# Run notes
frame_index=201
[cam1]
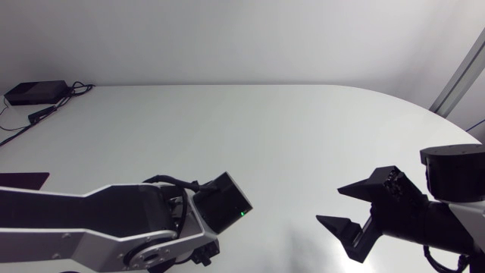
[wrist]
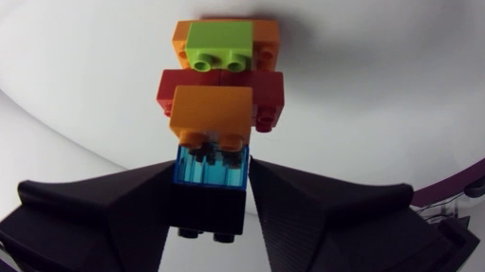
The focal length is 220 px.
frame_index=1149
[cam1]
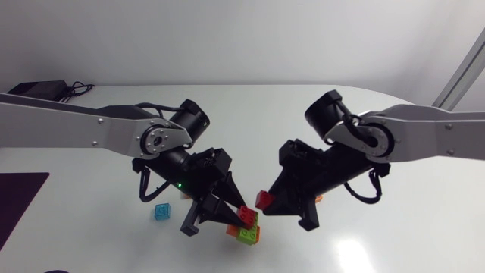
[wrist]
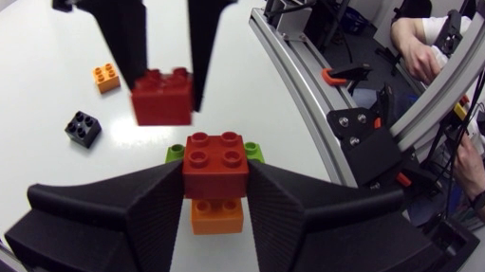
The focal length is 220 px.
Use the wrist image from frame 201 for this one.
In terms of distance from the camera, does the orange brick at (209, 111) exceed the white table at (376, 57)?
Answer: Nope.
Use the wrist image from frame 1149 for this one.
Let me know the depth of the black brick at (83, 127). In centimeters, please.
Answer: 18.8cm.
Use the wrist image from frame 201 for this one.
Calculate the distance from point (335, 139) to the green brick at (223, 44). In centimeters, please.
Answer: 19.0cm.
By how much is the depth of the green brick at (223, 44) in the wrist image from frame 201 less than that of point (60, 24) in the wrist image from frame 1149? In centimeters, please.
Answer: 21.1cm.
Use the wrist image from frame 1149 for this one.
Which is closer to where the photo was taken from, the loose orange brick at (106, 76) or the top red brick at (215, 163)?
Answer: The top red brick.
